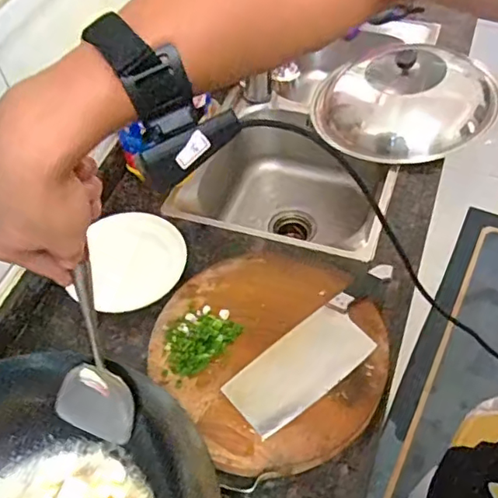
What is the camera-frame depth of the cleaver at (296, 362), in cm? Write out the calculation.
Edges: (226, 398), (392, 269)
True span parallel to the image plane ≈ 30.5 cm
Span in pixels = √((392 − 226)² + (398 − 269)²) = 210 px
Focal length ≈ 550 px
Depth = focal length × true span / span in pixels = 550 × 30.5 / 210 = 79.9 cm
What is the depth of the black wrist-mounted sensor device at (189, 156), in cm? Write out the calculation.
Edges: (144, 177), (241, 125)
True span parallel to the image plane ≈ 7.0 cm
Span in pixels = √((241 − 144)² + (177 − 125)²) = 110 px
Depth = focal length × true span / span in pixels = 550 × 7.0 / 110 = 35.0 cm
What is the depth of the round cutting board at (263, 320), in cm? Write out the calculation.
Edges: (146, 364), (390, 364)
True span parallel to the image plane ≈ 35.5 cm
Span in pixels = 390 − 146 = 244 px
Depth = focal length × true span / span in pixels = 550 × 35.5 / 244 = 80.0 cm
